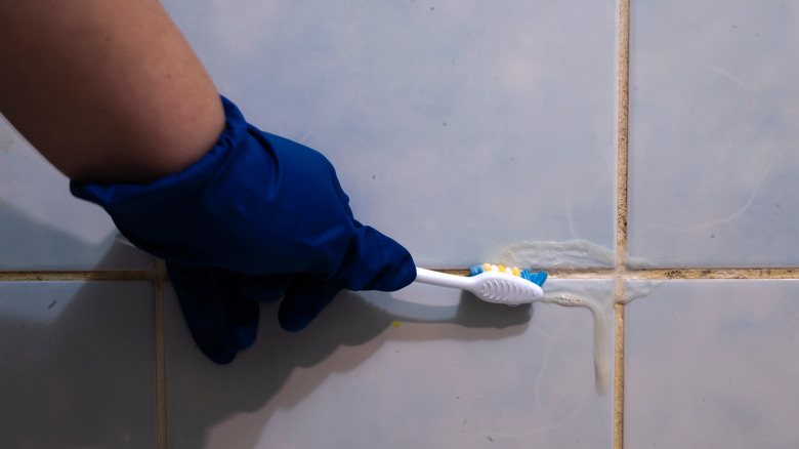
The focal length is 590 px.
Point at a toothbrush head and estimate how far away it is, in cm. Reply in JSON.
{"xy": [510, 271], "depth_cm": 26.2}
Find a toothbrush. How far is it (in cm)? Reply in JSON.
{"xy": [491, 283], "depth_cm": 25.5}
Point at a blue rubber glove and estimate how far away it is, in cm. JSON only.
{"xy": [252, 237], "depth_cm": 20.6}
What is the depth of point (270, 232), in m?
0.209
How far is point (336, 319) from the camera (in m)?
0.269
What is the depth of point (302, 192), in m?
0.221
